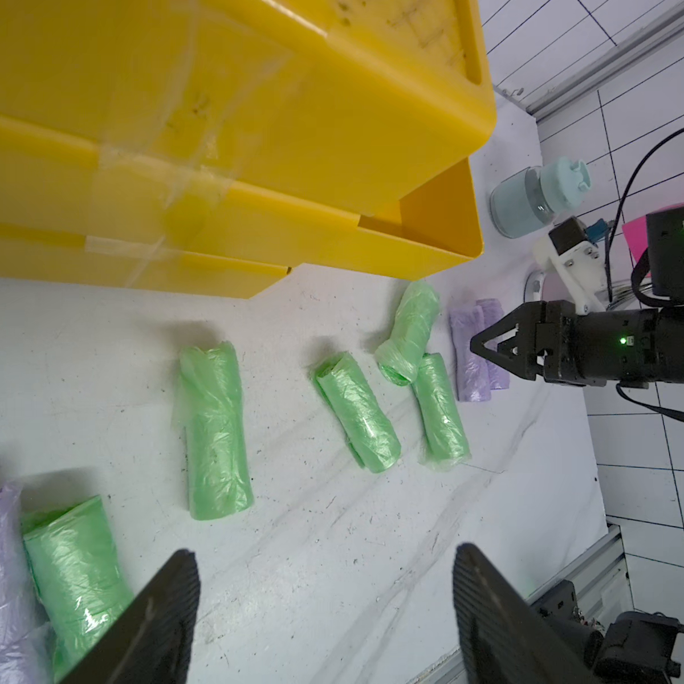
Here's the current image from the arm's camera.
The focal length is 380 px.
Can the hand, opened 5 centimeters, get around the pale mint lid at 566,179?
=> no
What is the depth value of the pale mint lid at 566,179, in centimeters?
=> 50.2 centimeters
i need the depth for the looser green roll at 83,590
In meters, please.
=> 0.202 meters
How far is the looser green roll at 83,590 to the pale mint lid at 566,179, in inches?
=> 24.8 inches
